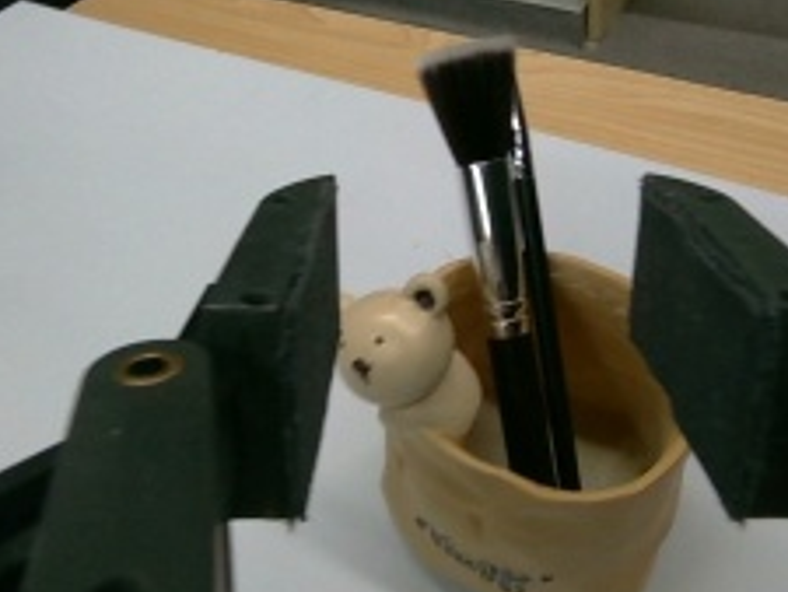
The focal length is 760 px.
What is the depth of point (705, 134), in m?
0.383
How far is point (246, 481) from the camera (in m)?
0.074
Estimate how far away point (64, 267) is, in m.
0.337
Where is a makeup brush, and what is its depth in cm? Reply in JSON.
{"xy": [467, 75], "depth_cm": 18.9}
